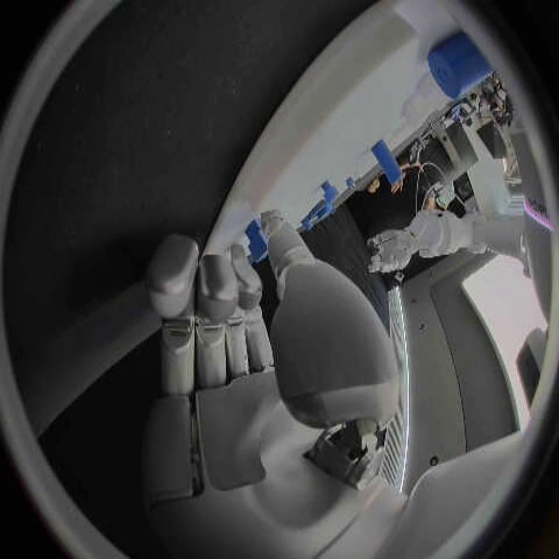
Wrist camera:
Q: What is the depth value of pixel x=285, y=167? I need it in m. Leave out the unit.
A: 0.07
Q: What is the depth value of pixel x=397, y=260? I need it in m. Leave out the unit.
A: 0.33
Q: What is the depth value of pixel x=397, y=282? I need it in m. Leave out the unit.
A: 2.50
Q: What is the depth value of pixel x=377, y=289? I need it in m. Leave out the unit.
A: 2.24
